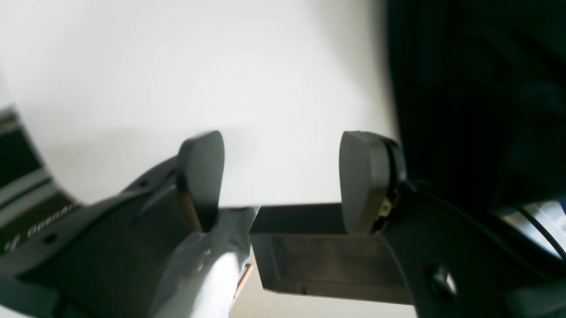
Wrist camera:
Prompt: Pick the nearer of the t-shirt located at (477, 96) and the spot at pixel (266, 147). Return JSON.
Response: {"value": "t-shirt located at (477, 96)"}

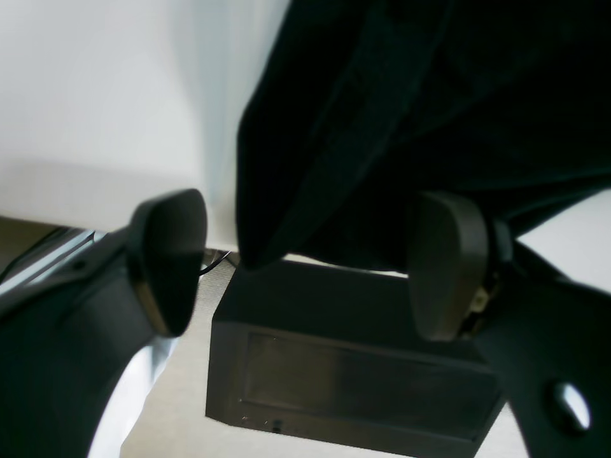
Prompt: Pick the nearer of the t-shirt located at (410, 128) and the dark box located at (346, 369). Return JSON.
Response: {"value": "t-shirt"}

